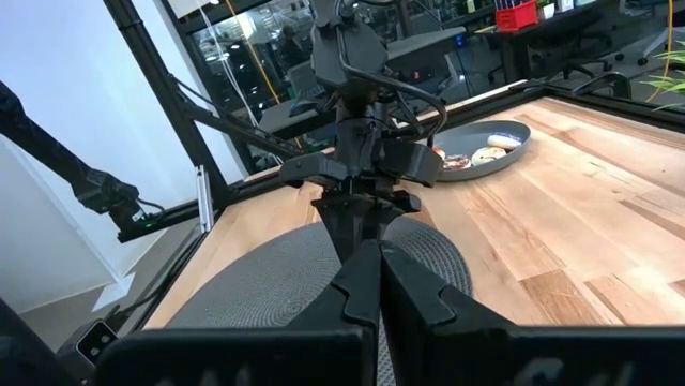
What's the range from the camera to the surface at x=194, y=15? Report lengths in centimetres.

Somewhere near 345.6 centimeters.

Is the surface at x=626, y=192 out past 56 centimeters from the camera? True or false?

False.

Tell me how far it is between the surface at x=174, y=147 and the surface at x=172, y=199. Report lengths in centimetres.

49.0 centimeters or so.

The surface at x=544, y=85 is how far from the surface at x=626, y=192? Report lengths in centimetres.

Looks like 44.3 centimeters.

